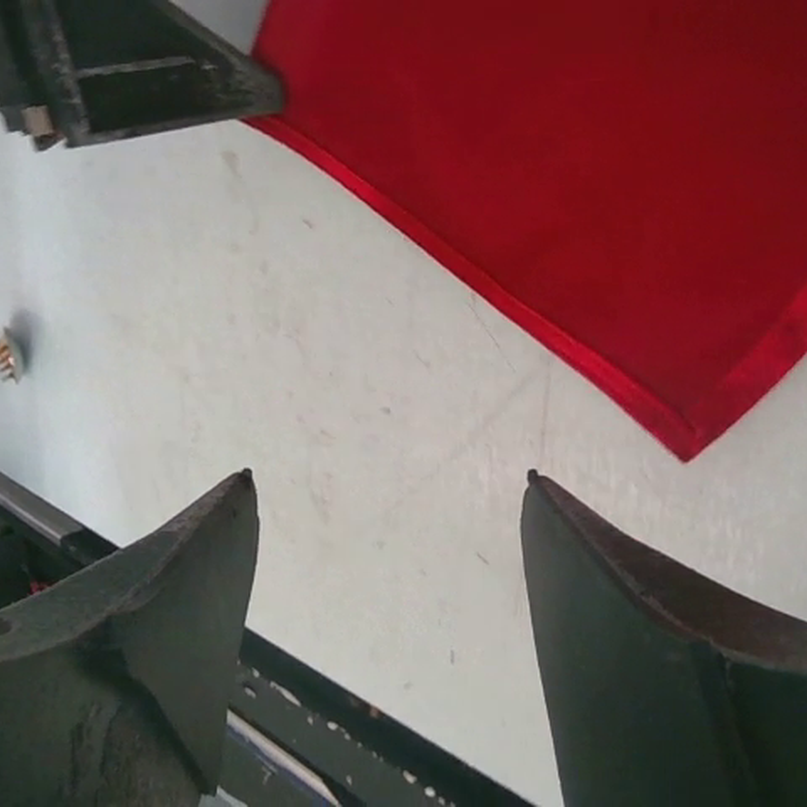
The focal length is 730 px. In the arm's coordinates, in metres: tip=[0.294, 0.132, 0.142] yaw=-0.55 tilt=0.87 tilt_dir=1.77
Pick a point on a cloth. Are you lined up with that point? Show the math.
Cloth: pixel (669, 167)
Going straight down, the gripper lands at: (628, 369)
Gap right in the image ≈ 0.007 m
Gap up in the image ≈ 0.064 m
Image right, in the arm's axes = (cos(yaw), sin(yaw)) = (cos(-0.55), sin(-0.55)) = (0.853, -0.523)
Image up, in the arm's axes = (-sin(yaw), cos(yaw)) = (0.523, 0.853)
Move = gap right * image right + gap up * image up = 0.007 * (0.853, -0.523) + 0.064 * (0.523, 0.853) = (0.039, 0.051) m
Goal = tip + move = (0.294, 0.132) + (0.039, 0.051) = (0.333, 0.183) m
Length of the move = sqrt(0.039^2 + 0.051^2) = 0.064 m
Lined up (within 0.02 m)? 0.064 >= 0.02, so no
